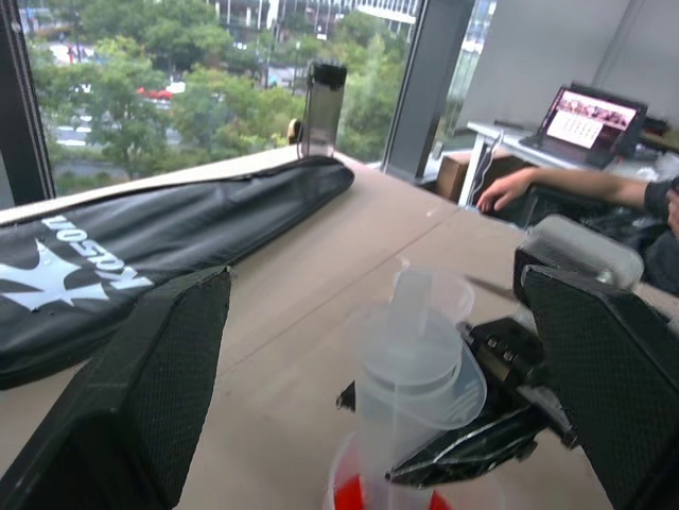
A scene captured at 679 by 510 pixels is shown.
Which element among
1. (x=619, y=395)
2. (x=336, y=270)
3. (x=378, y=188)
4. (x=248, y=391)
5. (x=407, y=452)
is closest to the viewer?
(x=619, y=395)

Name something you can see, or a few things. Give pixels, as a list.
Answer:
- laptop [590, 112]

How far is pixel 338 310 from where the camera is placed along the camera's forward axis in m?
0.45

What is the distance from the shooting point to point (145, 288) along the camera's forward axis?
0.38m

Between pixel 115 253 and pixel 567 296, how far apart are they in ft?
1.37

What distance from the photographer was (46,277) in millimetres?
363

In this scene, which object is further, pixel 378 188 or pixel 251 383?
pixel 378 188

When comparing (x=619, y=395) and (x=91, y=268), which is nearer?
(x=619, y=395)

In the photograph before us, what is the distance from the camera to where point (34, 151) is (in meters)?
0.79

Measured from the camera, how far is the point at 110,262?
39.4cm

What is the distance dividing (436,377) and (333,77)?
0.68 meters

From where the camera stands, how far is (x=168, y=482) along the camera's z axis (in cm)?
6.6

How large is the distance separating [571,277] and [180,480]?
0.09 metres

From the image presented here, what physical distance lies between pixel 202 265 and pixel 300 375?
0.508ft

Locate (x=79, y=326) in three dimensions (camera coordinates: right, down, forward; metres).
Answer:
(-0.206, 0.053, 0.325)

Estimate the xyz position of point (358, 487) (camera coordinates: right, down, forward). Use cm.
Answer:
(0.8, 11.5, 20.9)

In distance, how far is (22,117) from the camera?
2.477 ft

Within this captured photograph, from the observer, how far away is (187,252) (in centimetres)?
43.1
